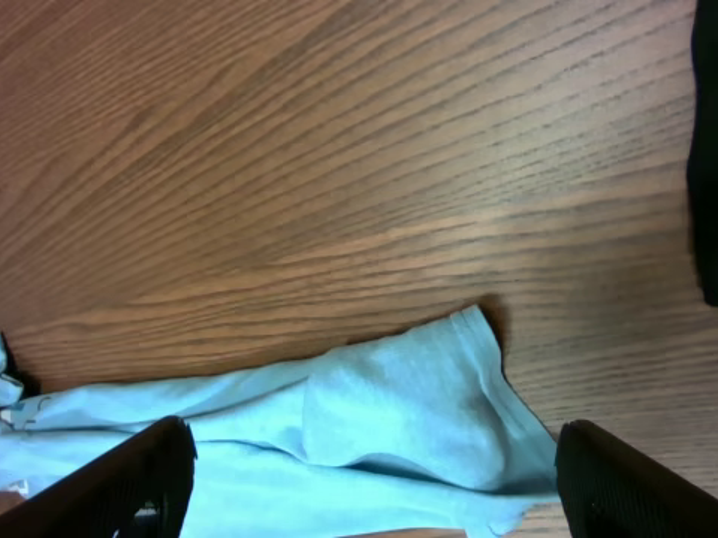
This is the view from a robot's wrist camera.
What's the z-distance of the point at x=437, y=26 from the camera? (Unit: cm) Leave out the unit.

23.2

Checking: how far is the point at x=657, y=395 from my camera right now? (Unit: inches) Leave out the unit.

8.7

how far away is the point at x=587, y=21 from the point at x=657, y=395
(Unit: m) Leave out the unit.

0.173

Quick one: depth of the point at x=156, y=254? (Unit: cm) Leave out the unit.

34.4

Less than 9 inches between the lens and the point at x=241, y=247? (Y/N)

N.

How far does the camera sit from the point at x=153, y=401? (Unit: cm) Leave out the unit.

35.2

